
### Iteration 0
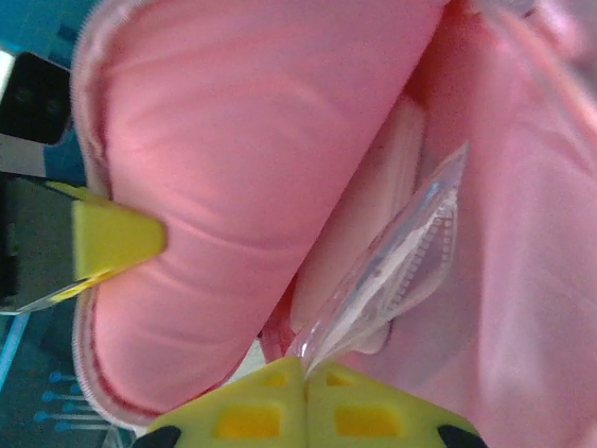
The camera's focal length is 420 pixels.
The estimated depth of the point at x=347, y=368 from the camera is eight centimetres.
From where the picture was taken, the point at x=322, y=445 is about six centimetres away.
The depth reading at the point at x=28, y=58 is twenty centimetres.

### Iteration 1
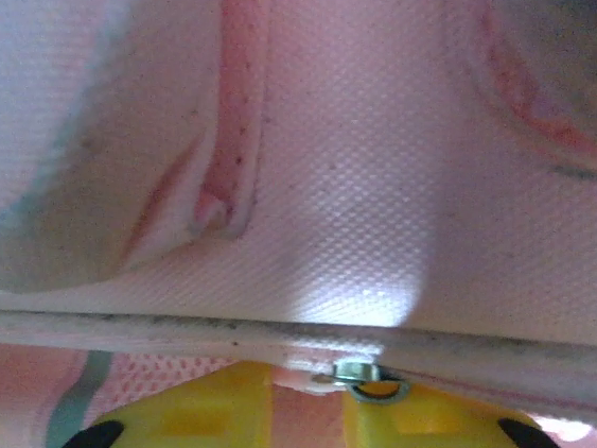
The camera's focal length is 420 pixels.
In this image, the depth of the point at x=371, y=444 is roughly six centimetres.
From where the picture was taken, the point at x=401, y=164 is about six centimetres away.

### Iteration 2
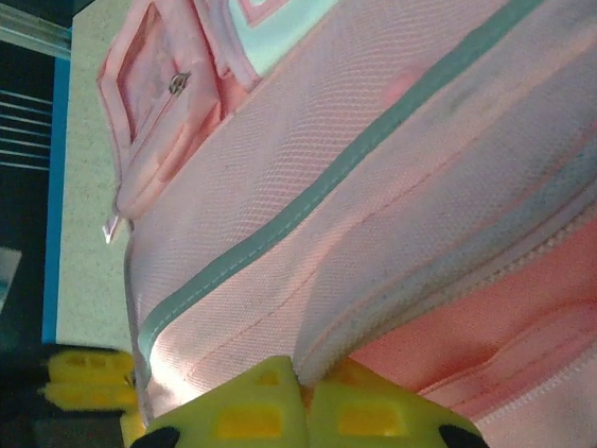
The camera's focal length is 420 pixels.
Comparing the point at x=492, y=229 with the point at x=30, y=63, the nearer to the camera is the point at x=492, y=229.
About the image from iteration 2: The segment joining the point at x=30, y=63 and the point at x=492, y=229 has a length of eighty centimetres.
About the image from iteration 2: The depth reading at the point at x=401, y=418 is seven centimetres.
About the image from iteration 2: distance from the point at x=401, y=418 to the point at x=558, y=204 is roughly five centimetres
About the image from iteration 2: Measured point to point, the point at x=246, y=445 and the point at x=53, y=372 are eighteen centimetres apart.
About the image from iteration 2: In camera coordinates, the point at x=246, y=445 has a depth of six centimetres.
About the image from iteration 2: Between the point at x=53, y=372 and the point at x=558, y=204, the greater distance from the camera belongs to the point at x=53, y=372.
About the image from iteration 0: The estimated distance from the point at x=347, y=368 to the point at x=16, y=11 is seventy-two centimetres.
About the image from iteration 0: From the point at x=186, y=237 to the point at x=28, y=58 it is eleven centimetres.
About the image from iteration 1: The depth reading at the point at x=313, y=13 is six centimetres.
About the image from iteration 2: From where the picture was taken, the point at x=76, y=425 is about seventeen centimetres away.
